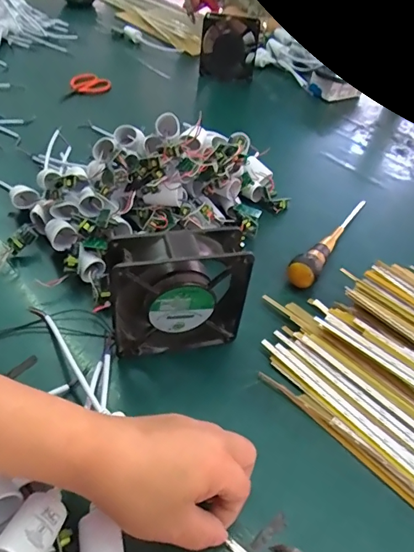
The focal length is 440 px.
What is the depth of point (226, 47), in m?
0.974
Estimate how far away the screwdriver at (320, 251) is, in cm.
56.9
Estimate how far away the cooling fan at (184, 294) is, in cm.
40.7
